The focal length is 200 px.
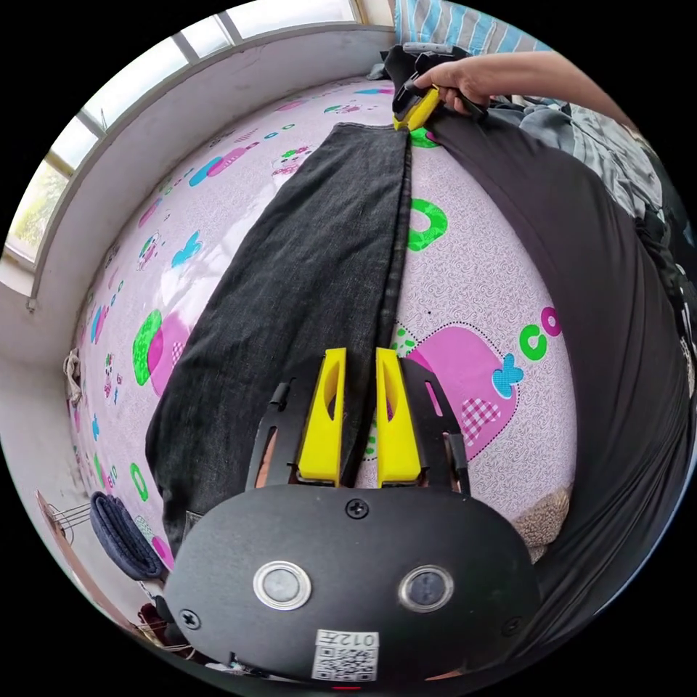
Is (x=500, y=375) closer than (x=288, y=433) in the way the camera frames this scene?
No

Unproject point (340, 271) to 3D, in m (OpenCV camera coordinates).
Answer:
(-0.011, -0.070, 0.166)

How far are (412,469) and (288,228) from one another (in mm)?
226

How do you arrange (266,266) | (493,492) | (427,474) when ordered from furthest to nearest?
(266,266) → (493,492) → (427,474)

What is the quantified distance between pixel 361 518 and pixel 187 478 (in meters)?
0.230

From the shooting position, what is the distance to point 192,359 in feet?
0.551

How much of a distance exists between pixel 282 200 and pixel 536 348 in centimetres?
30.6

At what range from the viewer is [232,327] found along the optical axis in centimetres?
17.1

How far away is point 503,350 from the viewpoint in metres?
0.146

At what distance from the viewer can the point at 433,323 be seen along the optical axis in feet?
0.516

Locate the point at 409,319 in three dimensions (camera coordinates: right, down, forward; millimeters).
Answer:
(45, -28, 161)

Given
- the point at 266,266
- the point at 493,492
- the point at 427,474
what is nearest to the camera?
the point at 427,474

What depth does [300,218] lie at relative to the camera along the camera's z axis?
184 mm

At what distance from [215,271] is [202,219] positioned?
14.0cm

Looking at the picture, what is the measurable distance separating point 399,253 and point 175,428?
28.5 centimetres

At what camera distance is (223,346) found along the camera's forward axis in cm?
17.0

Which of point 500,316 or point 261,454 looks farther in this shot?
point 500,316

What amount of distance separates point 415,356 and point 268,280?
14.4 cm

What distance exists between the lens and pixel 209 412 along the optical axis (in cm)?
16.5

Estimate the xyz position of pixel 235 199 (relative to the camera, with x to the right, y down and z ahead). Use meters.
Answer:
(-0.177, -0.232, 0.224)

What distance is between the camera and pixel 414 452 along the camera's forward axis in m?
0.068

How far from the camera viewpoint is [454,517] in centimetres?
4.2
